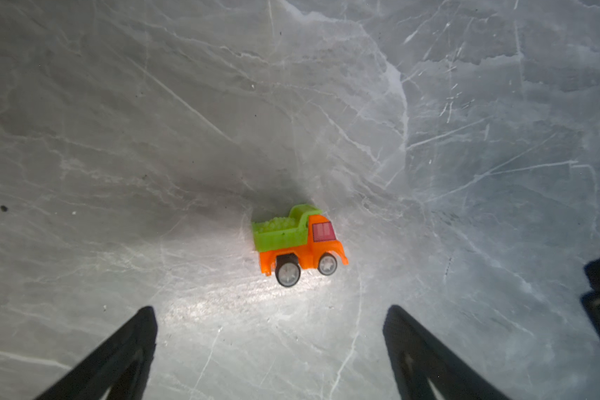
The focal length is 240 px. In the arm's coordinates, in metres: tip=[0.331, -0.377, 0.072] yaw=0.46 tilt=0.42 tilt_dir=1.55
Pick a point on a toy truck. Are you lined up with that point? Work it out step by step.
Toy truck: pixel (296, 241)
Where the gripper would land: (252, 264)
Error right in the picture ≈ 0.020 m
Error up in the picture ≈ 0.020 m
Picture right, in the arm's axes = (cos(yaw), sin(yaw)) = (cos(0.46), sin(0.46)) = (0.896, 0.444)
Picture up, in the arm's axes = (-sin(yaw), cos(yaw)) = (-0.444, 0.896)
Move = error right × picture right + error up × picture up = 0.020 × (0.896, 0.444) + 0.020 × (-0.444, 0.896) = (0.009, 0.027) m
Target = tip + move = (0.331, -0.377) + (0.009, 0.027) = (0.340, -0.350) m
Distance to move = √(0.009² + 0.027²) = 0.028 m
Lined up (within 0.02 m)? 0.028 ≥ 0.02, so no
